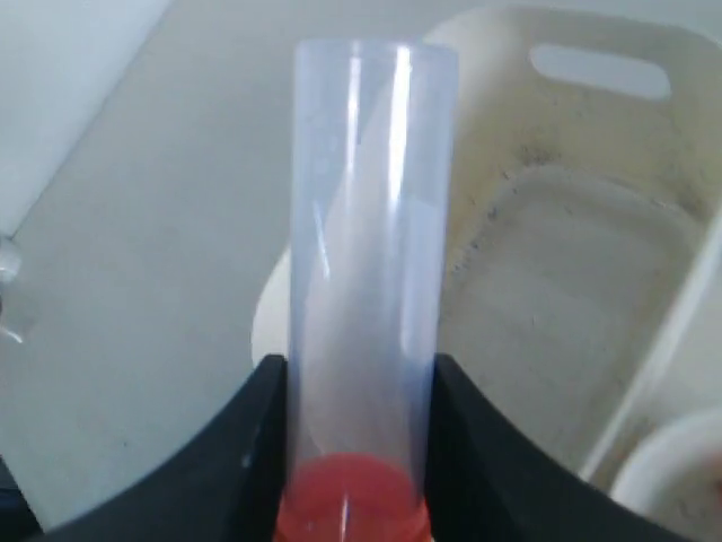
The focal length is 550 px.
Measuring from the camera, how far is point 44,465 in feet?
1.73

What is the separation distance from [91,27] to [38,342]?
1.366 ft

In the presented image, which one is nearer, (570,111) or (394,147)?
(394,147)

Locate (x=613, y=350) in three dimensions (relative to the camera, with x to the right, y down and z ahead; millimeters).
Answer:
(154, 61, 339)

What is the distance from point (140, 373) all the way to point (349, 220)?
19.19 inches

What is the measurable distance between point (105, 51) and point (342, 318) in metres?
0.80

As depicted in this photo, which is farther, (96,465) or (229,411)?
(96,465)

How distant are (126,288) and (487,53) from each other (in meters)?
0.44

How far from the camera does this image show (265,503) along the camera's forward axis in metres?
0.07

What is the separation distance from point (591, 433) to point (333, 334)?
28.4 cm

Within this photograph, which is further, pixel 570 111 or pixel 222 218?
pixel 222 218

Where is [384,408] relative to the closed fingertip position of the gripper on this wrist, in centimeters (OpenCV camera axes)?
(0.5, -0.5, -2.5)

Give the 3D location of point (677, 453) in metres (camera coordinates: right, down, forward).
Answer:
(0.121, 0.078, 0.214)

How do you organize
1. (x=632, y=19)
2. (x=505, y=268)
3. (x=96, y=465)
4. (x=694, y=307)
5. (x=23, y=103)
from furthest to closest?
(x=23, y=103) → (x=96, y=465) → (x=505, y=268) → (x=694, y=307) → (x=632, y=19)

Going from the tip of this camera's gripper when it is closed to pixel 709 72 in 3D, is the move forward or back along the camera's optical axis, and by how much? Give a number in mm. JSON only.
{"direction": "forward", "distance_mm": 128}

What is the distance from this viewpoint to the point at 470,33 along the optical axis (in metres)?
0.32

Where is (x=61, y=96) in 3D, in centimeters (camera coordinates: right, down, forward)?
(-39.5, -20.3, 74.4)

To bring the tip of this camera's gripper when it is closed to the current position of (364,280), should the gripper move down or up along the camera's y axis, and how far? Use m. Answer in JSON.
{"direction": "up", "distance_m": 0.027}

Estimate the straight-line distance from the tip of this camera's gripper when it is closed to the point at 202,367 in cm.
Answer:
40.1

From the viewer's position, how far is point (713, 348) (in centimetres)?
31.6

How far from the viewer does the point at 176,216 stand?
59.8 cm

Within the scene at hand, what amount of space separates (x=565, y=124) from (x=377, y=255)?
0.995ft

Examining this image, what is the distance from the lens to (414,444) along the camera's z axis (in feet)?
0.27

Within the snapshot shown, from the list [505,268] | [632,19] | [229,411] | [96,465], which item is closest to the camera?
[229,411]

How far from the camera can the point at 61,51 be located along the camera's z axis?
2.381 ft

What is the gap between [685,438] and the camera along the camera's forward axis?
7.90 inches

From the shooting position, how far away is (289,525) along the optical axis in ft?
0.20
